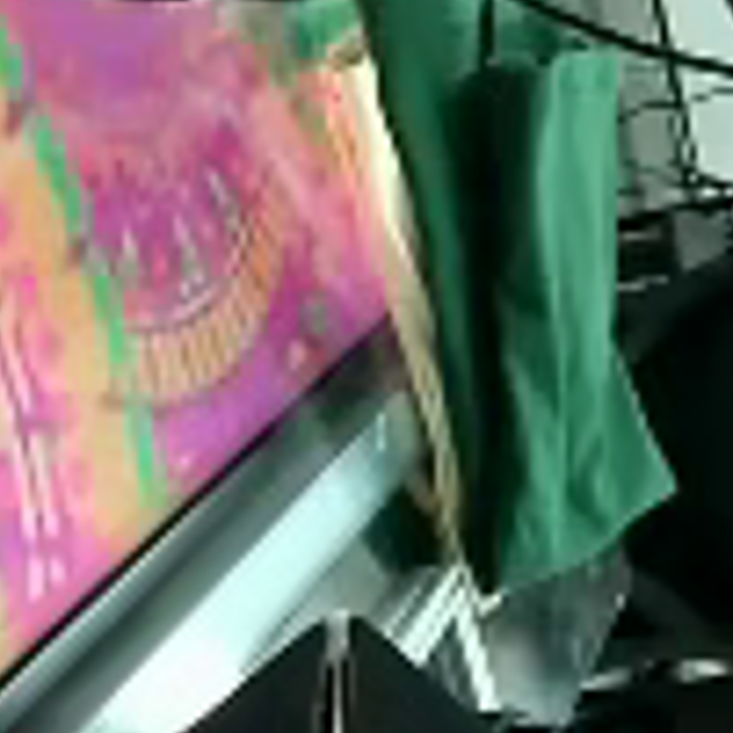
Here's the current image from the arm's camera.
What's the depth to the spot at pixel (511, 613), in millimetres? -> 1045 millimetres
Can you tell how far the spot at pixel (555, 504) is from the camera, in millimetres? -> 956 millimetres
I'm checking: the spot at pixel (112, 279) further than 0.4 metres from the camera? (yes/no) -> yes
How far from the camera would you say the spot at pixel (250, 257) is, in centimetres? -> 82.1 centimetres
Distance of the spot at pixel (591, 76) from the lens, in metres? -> 0.944 metres
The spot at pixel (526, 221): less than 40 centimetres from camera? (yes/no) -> no
